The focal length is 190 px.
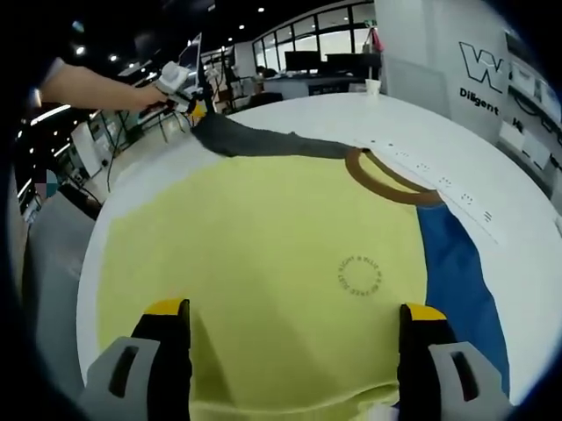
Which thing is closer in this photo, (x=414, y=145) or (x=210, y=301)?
(x=210, y=301)

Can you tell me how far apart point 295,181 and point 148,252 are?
0.199m

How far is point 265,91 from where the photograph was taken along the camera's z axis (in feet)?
7.632

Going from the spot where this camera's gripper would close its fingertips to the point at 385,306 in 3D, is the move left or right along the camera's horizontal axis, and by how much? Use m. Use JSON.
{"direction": "right", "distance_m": 0.054}

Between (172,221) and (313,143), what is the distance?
0.237 metres

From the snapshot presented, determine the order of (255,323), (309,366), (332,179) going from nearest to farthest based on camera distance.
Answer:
(309,366) < (255,323) < (332,179)

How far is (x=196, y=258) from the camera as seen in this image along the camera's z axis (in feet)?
0.521

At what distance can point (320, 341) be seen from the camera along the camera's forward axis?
0.329 ft

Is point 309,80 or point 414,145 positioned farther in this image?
point 309,80

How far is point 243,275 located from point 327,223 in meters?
0.087

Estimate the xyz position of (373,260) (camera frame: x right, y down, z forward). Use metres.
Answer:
(0.065, 0.033, 0.135)

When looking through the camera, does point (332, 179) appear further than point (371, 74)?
No

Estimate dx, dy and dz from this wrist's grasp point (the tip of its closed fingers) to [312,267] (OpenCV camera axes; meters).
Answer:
(0.004, -0.018, 0.012)

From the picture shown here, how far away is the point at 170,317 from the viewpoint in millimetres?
72

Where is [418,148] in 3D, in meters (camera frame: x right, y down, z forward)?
(0.239, -0.134, 0.273)

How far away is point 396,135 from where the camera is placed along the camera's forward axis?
0.315m

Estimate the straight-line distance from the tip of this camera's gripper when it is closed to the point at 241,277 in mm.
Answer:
55

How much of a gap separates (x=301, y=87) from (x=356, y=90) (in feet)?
2.104

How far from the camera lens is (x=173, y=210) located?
216 mm

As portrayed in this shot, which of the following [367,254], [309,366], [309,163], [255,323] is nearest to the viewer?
[309,366]

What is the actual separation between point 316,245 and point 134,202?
33.7 centimetres

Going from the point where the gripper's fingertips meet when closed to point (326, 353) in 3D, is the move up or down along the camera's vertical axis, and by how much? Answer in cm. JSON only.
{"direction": "down", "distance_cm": 2.9}

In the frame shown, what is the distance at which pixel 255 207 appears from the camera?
0.643 feet

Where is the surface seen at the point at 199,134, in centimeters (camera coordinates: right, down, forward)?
(-25.2, -23.4, 42.8)

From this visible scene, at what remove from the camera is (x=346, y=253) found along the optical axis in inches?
5.67

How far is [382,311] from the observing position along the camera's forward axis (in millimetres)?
106

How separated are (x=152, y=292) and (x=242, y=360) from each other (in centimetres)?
11.3
